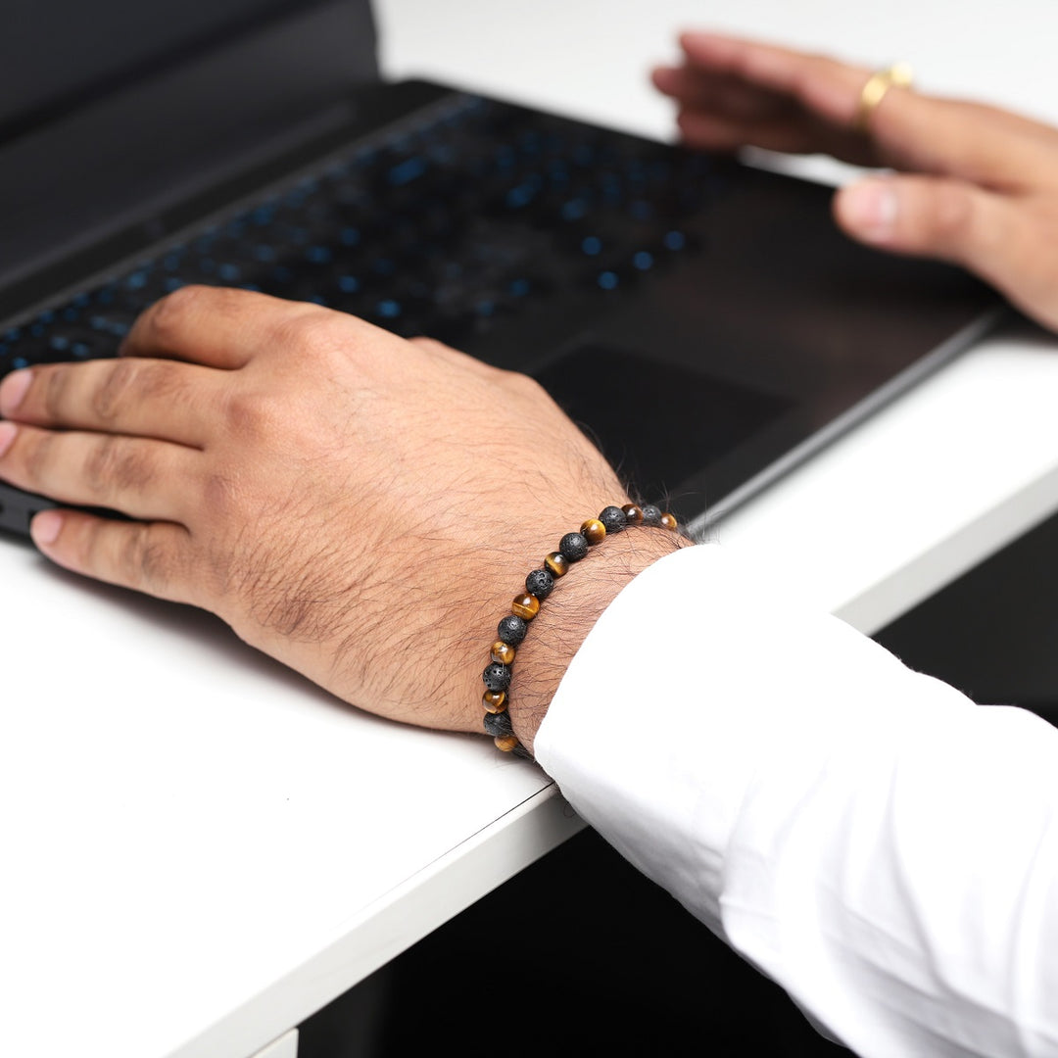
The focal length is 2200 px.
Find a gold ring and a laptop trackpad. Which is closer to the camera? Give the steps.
Gold ring: at (881, 90), depth ≈ 72.7 cm
Laptop trackpad: at (653, 411), depth ≈ 60.7 cm
Depths: 60.7 < 72.7
Answer: laptop trackpad
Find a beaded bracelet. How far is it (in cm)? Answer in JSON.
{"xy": [532, 607], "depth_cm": 52.9}
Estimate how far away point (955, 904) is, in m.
0.490
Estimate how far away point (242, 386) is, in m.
0.575
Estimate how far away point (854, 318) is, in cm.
65.1
